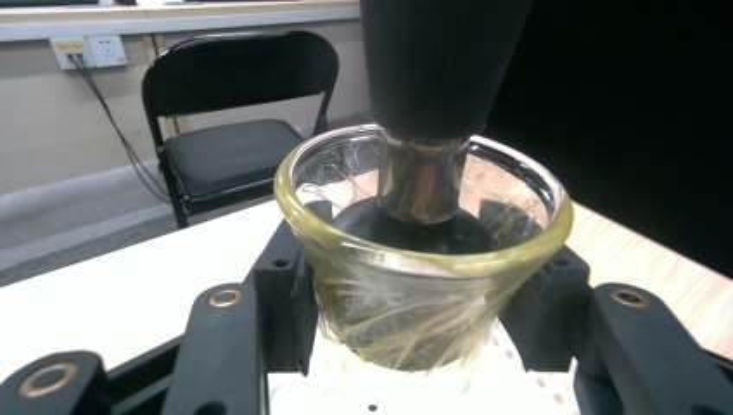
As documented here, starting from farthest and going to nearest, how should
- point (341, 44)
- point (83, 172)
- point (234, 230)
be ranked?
point (341, 44) → point (83, 172) → point (234, 230)

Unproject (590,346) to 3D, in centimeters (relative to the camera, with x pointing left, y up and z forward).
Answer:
(-4.2, -2.6, 6.9)

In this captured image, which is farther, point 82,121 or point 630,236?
point 82,121

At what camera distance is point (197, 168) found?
0.956m

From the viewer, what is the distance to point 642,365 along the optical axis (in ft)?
0.170

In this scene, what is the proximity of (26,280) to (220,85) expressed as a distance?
553mm

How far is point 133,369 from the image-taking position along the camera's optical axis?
0.063 meters

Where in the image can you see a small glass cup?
(424, 251)

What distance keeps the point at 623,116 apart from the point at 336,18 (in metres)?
1.170

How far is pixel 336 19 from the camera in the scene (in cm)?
158.3

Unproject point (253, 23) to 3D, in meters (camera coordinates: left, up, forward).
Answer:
(0.405, 0.659, 1.332)

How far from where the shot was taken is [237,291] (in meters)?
0.071

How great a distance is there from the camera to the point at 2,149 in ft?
3.619

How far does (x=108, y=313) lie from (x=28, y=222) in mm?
1282

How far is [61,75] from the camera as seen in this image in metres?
1.090

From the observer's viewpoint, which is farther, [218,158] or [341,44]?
[341,44]

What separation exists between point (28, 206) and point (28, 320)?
1227 mm

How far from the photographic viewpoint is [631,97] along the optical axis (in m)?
0.767
